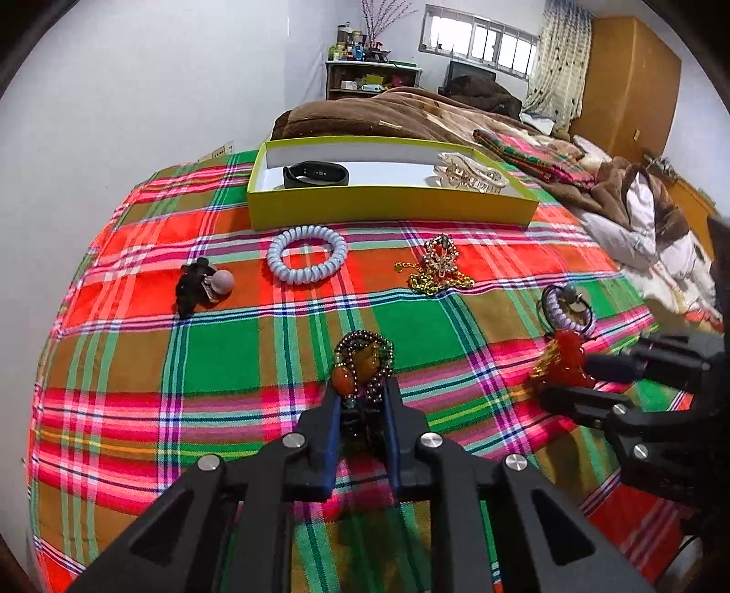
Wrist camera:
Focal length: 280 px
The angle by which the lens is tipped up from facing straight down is 43°.
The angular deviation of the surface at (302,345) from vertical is 90°.
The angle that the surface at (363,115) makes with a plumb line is 79°.
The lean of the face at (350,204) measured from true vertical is 0°.
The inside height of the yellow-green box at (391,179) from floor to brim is 31 mm.
